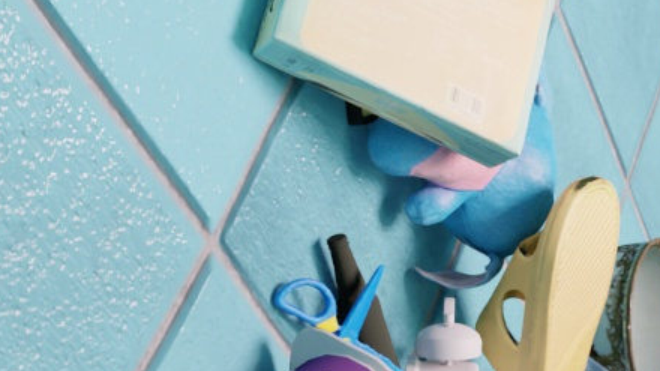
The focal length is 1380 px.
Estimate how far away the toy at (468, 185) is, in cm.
104.8
